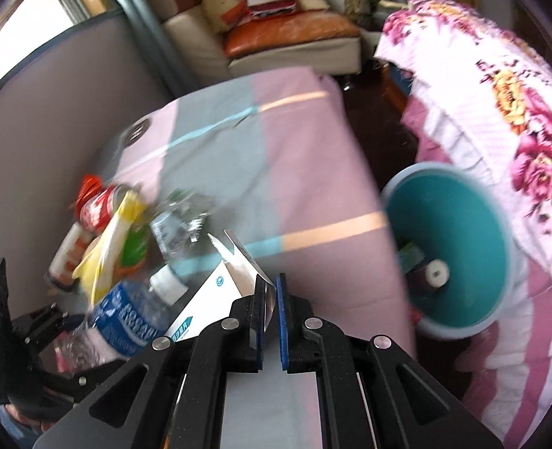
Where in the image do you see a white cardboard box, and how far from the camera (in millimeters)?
(216, 296), 130 millimeters

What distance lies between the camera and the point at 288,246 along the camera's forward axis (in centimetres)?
19.0

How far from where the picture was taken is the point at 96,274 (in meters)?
0.163

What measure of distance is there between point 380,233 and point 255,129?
19.6 centimetres

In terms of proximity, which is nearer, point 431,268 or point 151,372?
point 151,372

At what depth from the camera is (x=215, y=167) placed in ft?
0.834

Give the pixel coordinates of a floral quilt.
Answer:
(489, 112)

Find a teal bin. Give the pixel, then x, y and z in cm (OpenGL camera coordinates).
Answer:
(453, 252), at (34.2, -5.3, -32.2)

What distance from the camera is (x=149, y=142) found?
0.334 metres

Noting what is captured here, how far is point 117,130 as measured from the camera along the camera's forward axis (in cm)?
60.4

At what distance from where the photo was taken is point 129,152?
0.344 meters

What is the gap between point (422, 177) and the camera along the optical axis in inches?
10.37

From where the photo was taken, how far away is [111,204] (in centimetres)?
20.2

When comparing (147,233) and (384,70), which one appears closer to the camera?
(147,233)

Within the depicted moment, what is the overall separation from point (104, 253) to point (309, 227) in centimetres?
19.5

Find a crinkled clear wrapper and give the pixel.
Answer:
[180,216]

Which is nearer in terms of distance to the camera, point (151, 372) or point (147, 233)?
point (151, 372)

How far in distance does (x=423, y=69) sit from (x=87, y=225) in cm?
72.4

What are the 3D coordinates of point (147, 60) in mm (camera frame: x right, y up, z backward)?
(-604, 781, -700)

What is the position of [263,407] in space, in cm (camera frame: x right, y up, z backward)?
(-0.9, -14.8, -13.4)

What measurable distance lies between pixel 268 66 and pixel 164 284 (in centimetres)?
103.9

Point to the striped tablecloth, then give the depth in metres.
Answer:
(291, 144), 0.240 metres
